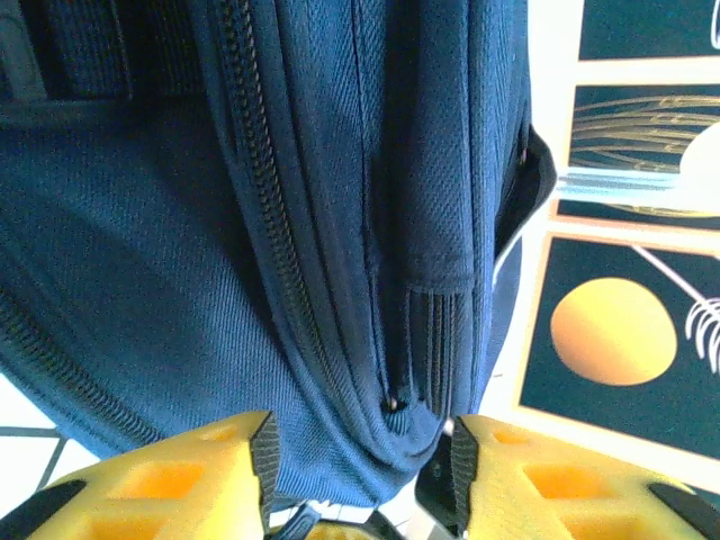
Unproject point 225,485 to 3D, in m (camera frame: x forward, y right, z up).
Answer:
(0.064, -0.019, -0.031)

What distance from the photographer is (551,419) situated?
70.6cm

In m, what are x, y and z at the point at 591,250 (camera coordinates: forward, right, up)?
(0.777, 0.409, 0.039)

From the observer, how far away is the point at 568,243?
79.4cm

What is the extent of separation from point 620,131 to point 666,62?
139 millimetres

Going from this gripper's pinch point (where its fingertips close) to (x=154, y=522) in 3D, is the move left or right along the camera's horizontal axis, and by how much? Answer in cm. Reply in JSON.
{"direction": "left", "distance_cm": 2.8}

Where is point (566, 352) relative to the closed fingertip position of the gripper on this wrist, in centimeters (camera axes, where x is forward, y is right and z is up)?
(63.9, 34.4, -9.9)

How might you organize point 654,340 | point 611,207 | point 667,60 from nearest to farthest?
1. point 667,60
2. point 654,340
3. point 611,207

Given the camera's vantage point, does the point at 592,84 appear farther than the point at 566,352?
No

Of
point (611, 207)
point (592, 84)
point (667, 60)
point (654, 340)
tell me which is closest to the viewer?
point (667, 60)

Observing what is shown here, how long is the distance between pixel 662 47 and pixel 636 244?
33.4 centimetres

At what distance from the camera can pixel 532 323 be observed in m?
0.766

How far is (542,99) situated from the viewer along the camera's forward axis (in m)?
0.660

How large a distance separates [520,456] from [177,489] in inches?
2.21

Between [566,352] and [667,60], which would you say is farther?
[566,352]

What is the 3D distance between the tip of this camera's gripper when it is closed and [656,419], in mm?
742

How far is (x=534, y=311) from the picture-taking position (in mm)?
772

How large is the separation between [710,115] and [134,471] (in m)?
0.779

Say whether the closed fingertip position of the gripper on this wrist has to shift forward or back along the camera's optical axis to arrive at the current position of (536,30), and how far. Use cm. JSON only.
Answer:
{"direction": "forward", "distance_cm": 45.9}

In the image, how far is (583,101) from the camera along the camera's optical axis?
2.109ft

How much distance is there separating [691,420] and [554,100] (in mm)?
510

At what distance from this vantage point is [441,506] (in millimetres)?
225

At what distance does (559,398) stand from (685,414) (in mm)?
170

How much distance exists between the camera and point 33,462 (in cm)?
15.0

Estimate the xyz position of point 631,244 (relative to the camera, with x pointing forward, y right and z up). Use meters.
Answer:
(0.756, 0.469, 0.048)

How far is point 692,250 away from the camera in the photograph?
2.358ft

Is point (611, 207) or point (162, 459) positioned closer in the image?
point (162, 459)
